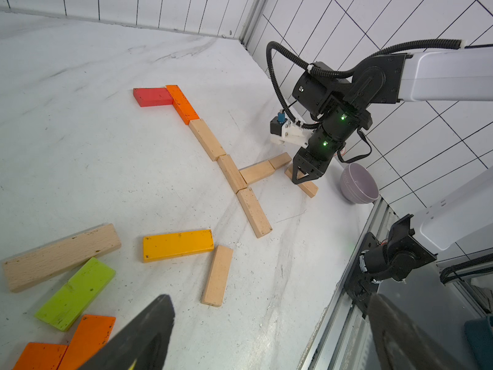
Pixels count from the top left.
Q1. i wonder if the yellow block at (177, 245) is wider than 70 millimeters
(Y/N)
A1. N.

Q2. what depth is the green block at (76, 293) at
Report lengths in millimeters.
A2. 213

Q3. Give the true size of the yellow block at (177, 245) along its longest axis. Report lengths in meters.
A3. 0.09

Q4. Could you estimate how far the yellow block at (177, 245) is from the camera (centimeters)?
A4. 28

